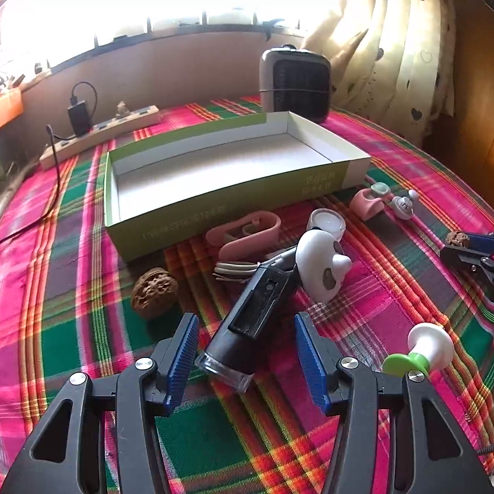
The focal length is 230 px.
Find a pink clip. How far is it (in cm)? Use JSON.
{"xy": [248, 235], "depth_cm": 15.0}
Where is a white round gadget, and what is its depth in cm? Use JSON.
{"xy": [322, 263], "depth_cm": 12.7}
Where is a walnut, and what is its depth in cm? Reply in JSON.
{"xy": [155, 288], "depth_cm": 11.7}
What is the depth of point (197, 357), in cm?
11.7
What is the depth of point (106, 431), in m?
0.084
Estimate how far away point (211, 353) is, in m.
0.098
